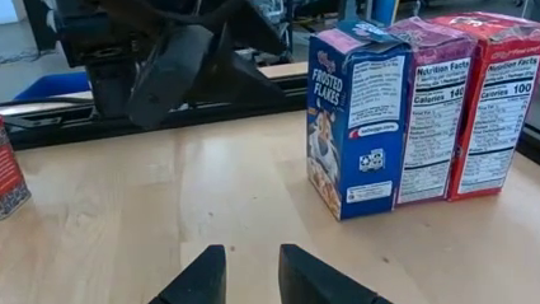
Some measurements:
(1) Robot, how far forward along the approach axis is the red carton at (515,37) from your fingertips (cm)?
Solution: 16.9
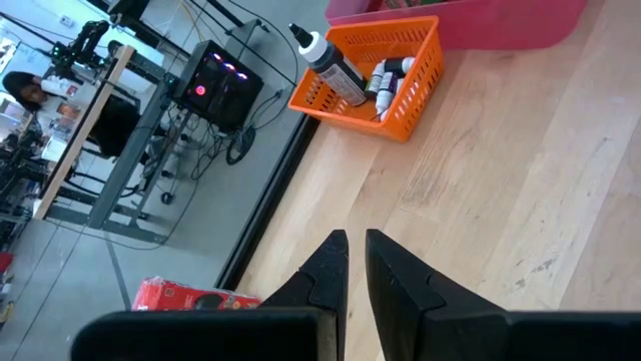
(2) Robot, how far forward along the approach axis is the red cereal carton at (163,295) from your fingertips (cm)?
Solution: 14.1
